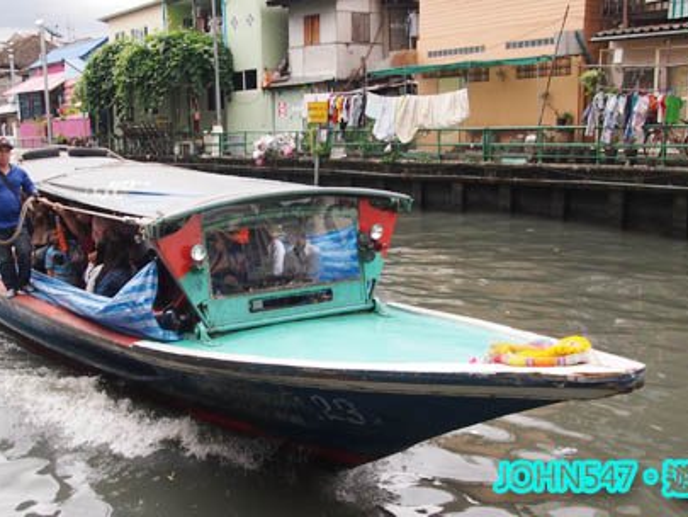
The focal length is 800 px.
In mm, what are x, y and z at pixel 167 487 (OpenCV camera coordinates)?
(-1235, 1599, 5550)

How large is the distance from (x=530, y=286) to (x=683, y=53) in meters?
9.65

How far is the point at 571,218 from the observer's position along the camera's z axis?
17.3 meters

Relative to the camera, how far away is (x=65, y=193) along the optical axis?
7620 mm

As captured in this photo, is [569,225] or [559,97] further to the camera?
[559,97]

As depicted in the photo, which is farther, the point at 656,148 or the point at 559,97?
the point at 559,97

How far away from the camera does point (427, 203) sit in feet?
66.8

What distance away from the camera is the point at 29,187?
8036 mm

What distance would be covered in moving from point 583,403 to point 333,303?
2382mm

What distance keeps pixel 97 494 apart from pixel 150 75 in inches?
1115

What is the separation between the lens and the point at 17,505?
17.5 ft

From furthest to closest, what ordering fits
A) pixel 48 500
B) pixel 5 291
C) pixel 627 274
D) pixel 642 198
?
pixel 642 198 > pixel 627 274 > pixel 5 291 > pixel 48 500

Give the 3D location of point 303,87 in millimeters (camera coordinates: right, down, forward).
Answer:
(-1526, -6360, 29906)

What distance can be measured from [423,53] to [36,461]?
2064 centimetres

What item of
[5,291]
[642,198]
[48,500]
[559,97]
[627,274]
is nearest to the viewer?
[48,500]

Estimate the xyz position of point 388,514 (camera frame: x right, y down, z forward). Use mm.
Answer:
(284, 1659, 5250)

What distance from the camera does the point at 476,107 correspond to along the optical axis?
76.4 feet

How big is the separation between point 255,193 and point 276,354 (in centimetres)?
129

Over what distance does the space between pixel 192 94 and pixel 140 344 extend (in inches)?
1163

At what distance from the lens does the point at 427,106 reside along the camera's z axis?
21.5 metres

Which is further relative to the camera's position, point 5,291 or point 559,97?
point 559,97

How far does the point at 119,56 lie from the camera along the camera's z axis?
107ft

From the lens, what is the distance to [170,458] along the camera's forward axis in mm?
5929
